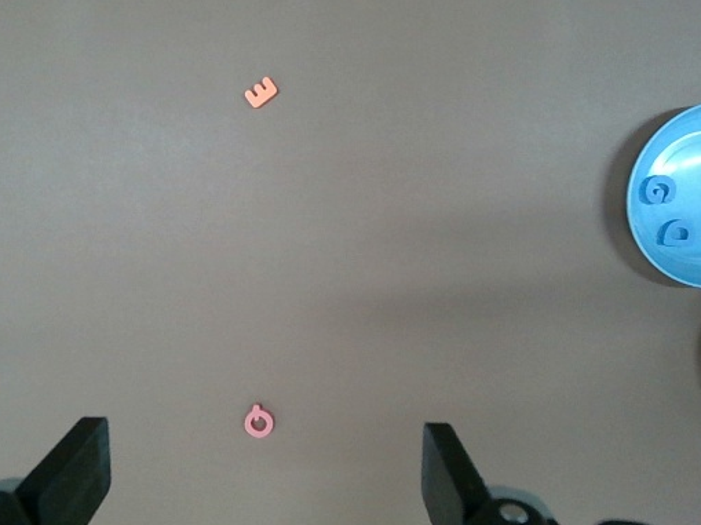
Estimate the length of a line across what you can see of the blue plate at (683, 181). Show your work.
True span ≈ 17.9 cm
Opposite edges: (681, 113), (681, 281)
Span in the image = 281 - 113 = 168 px
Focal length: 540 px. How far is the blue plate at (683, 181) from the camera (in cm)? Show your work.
Distance = focal length × true span / span in the image = 540 × 17.9 / 168 = 57.5 cm
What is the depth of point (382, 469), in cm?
62.0
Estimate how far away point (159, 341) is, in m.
0.608
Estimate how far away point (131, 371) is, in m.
0.612
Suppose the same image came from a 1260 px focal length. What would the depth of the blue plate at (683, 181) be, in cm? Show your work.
Distance = focal length × true span / span in the image = 1260 × 17.9 / 168 = 134.2 cm
